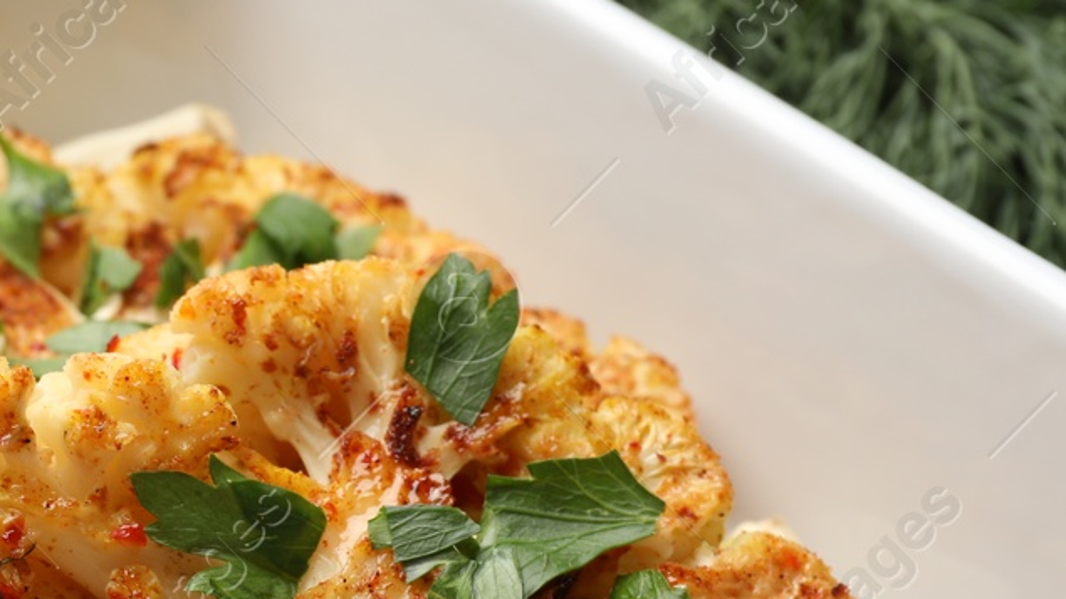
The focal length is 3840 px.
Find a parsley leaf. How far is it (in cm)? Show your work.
Location: (516, 539)
Edges: (408, 576), (650, 490)
Size in pixels = √((650 - 408)² + (576 - 490)²) = 257 px
Actual size ≈ 3.5 cm
Distance from the camera = focal length × actual size / size in pixels = 3840 × 3.5 / 257 = 52.3 cm
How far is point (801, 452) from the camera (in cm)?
59.6
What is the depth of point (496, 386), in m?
0.535
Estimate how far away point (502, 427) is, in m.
0.533
